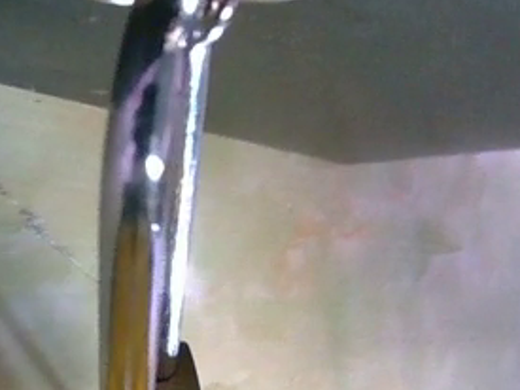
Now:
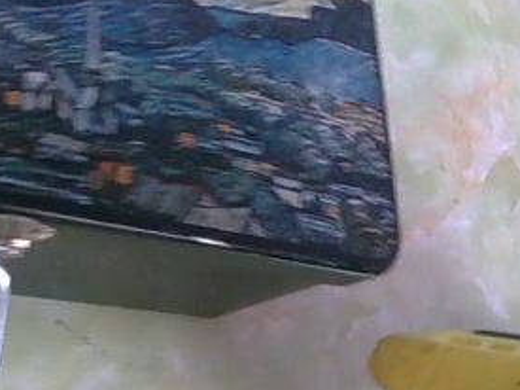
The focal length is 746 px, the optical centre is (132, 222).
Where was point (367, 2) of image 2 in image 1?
out of view
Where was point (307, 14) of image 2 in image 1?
out of view
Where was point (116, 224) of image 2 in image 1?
out of view
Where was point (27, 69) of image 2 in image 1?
out of view
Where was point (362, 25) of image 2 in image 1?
out of view
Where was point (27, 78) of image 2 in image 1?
out of view
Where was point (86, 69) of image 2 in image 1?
out of view
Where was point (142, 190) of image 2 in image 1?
out of view
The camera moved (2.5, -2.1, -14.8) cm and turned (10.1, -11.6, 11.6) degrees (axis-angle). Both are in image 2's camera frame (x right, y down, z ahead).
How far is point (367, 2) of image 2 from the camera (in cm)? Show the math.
Same point in image 1: out of view, so can't triangulate
Estimated depth ≈ 24.8 cm
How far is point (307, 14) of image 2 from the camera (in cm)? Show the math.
Same point in image 1: out of view, so can't triangulate
Estimated depth ≈ 23.1 cm
